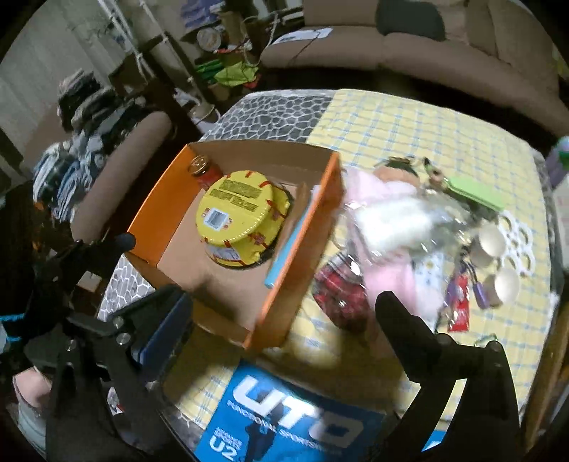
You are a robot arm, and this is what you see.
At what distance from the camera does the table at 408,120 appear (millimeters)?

Around 364 mm.

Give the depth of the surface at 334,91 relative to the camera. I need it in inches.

It's about 19.1 in away.

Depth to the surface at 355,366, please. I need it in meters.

0.215 m.

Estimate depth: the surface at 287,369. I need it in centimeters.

It's 23.6 cm away.

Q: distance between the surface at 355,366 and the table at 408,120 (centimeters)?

About 45.4 cm.

